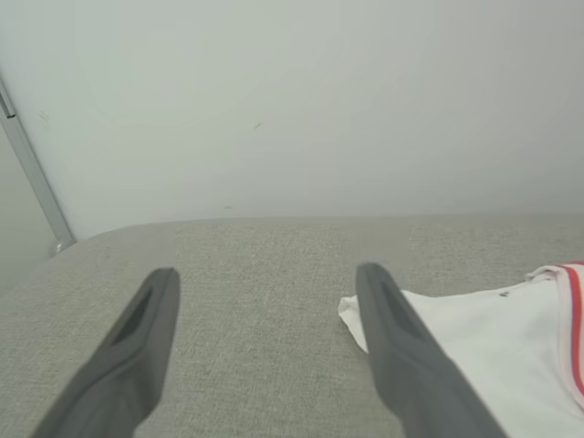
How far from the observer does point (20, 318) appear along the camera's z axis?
332mm

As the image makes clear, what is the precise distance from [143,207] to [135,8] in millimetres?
265

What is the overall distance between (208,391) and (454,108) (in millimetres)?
405

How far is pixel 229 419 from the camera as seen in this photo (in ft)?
0.694

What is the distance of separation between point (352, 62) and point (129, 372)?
1.567ft

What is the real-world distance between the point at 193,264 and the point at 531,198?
1.287 feet

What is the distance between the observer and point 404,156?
53.1 centimetres

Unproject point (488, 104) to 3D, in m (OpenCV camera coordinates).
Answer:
(0.209, -0.122, 0.485)

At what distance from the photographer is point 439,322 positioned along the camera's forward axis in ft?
0.749

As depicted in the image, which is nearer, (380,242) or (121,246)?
(380,242)

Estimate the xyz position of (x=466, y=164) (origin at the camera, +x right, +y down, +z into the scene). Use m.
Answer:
(0.199, -0.062, 0.519)

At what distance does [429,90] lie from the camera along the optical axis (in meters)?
0.494

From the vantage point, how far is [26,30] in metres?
0.565

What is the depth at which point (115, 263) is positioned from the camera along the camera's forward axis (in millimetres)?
387

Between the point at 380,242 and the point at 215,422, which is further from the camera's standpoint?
the point at 380,242

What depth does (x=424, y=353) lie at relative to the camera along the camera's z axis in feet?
0.251

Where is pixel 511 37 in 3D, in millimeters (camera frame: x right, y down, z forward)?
(217, -180, 453)

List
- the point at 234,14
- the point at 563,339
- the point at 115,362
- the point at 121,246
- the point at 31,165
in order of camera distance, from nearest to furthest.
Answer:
1. the point at 115,362
2. the point at 563,339
3. the point at 121,246
4. the point at 234,14
5. the point at 31,165

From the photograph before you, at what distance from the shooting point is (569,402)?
0.183 meters

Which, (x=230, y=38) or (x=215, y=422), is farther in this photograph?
(x=230, y=38)

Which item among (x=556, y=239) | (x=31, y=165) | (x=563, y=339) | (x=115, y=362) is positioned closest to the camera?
(x=115, y=362)

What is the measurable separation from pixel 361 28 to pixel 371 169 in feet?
0.512
